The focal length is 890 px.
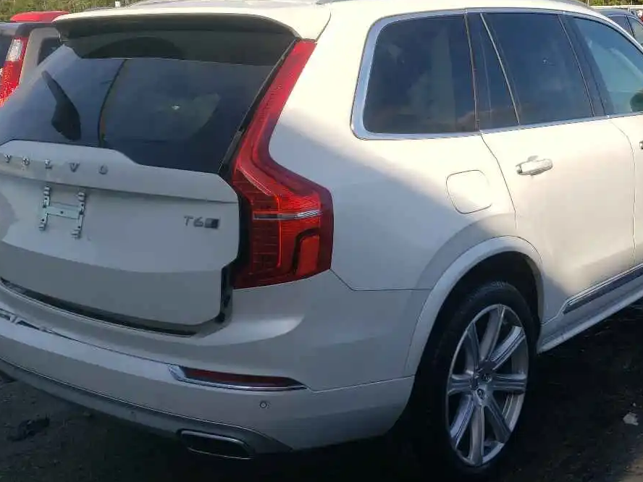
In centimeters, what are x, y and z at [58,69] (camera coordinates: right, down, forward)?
(-106, -70, 366)

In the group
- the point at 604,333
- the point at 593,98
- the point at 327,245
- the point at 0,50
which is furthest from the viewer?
the point at 0,50

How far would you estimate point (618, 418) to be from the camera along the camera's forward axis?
420cm

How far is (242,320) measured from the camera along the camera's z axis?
285 centimetres

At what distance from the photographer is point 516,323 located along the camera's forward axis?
3.68 m

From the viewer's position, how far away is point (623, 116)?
4555 mm

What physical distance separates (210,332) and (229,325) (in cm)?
8

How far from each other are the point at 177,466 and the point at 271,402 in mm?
1219

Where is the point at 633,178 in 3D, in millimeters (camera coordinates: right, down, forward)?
(1582, -318, 4449)

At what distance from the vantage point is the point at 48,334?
3340 millimetres

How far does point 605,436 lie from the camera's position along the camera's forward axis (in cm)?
401

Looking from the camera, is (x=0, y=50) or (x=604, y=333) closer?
(x=604, y=333)

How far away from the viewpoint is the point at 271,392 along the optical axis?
2.84 metres

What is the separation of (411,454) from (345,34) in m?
1.57

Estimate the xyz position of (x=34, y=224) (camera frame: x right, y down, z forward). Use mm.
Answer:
(-1072, -62, 3388)

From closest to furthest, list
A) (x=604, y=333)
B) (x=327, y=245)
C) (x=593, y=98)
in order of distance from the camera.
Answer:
1. (x=327, y=245)
2. (x=593, y=98)
3. (x=604, y=333)

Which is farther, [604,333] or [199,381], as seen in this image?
[604,333]

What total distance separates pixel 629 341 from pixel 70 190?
11.4 ft

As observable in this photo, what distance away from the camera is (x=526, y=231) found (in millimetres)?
3599

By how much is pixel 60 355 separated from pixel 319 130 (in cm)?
124

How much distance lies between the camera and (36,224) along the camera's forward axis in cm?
338

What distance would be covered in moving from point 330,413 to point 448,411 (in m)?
0.64

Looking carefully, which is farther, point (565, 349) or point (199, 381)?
point (565, 349)
